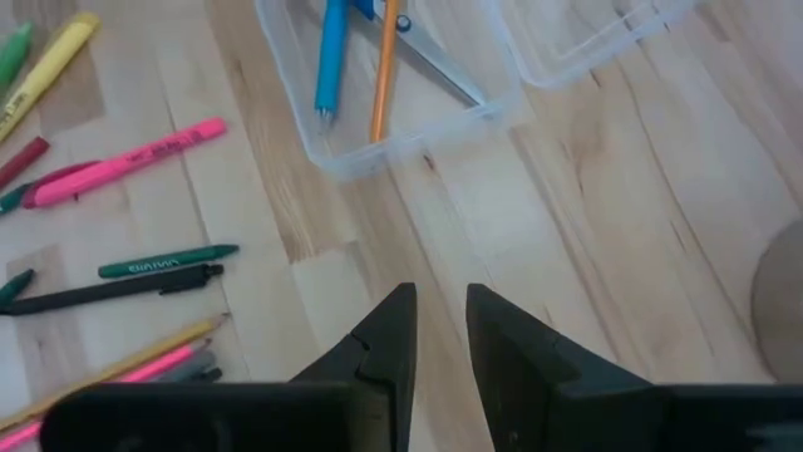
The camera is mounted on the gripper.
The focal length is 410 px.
Does nudging the black pen near (182, 280) on its left side, as the camera sees it, move it farther or closer, relative to the blue pen near (335, 20)? closer
If you listed the objects in the order a Hebrew reader scans a line, which comes last, the black pen near (182, 280) or the blue pen near (335, 20)? the black pen
